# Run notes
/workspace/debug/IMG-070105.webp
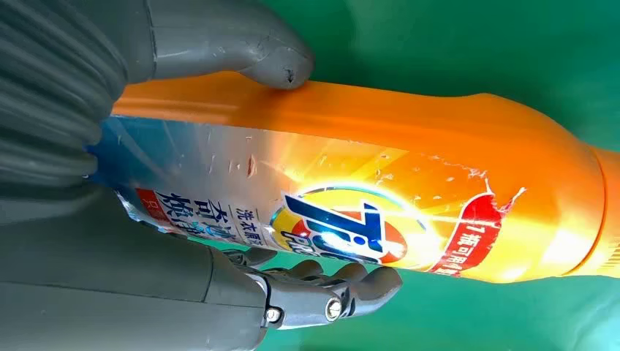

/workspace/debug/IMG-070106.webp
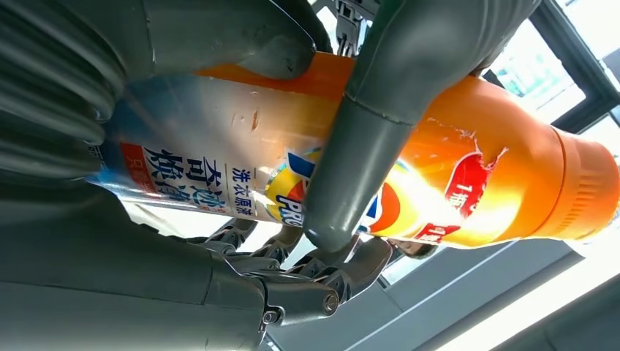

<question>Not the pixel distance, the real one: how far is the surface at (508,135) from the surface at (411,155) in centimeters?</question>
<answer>About 3.3 cm apart.</answer>
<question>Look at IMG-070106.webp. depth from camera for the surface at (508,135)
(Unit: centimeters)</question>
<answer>The surface at (508,135) sits about 10.5 cm away.</answer>
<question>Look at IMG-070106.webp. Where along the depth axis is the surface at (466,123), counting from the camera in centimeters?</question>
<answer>Close to 10.4 cm.</answer>
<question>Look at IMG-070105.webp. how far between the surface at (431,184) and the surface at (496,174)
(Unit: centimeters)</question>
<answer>Best guess: 2.1 cm.</answer>
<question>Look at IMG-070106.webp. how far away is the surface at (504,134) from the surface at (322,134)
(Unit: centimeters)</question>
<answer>About 6.1 cm, straight-line.</answer>
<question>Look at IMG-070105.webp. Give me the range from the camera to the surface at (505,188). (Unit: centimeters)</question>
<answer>Estimated at 10.4 cm.</answer>
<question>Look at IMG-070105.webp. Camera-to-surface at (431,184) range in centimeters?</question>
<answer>Estimated at 10.6 cm.</answer>
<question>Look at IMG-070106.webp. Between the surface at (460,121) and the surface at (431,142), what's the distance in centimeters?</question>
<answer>My estimate is 1.2 cm.</answer>
